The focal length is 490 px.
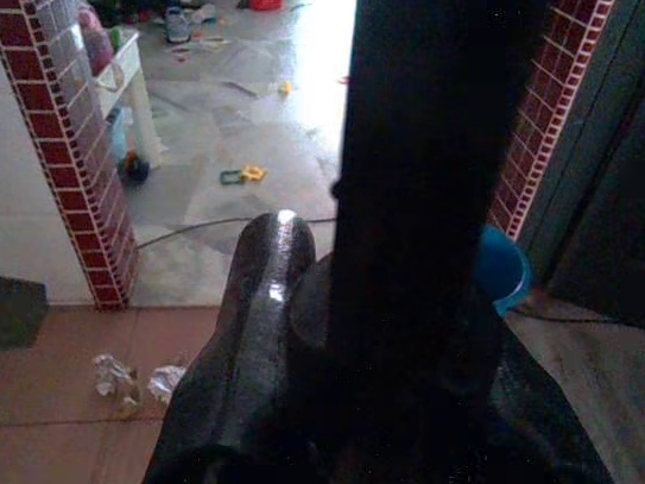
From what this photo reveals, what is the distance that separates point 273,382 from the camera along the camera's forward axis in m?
0.06

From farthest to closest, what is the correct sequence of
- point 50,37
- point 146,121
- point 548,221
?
point 146,121 > point 548,221 > point 50,37

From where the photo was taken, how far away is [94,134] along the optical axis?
2.975ft

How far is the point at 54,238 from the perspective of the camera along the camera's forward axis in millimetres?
942

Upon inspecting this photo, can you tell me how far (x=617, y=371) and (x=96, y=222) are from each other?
3.570 feet

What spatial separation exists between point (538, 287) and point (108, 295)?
1000 mm

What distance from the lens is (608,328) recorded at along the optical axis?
42.87 inches

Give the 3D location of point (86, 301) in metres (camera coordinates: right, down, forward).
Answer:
(-0.525, 0.132, 1.066)

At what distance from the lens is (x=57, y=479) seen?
31.01 inches

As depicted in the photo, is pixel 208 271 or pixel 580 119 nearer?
pixel 580 119

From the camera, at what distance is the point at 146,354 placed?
98.0cm

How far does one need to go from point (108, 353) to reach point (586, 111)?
1034 mm

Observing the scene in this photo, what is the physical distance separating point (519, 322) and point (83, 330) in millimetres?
958

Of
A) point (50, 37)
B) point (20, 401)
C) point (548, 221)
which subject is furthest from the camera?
point (548, 221)

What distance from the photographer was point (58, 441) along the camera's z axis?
83.4 centimetres

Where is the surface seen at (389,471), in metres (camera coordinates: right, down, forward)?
(0.009, 0.030, 0.063)

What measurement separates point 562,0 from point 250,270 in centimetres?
101.4

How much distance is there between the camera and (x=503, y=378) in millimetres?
64

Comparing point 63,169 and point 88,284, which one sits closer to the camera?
point 63,169

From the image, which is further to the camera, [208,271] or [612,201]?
[208,271]

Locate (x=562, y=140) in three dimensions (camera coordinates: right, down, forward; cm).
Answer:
(45.9, -19.3, 92.9)

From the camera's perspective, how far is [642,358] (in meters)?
1.03

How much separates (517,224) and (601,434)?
0.44 m
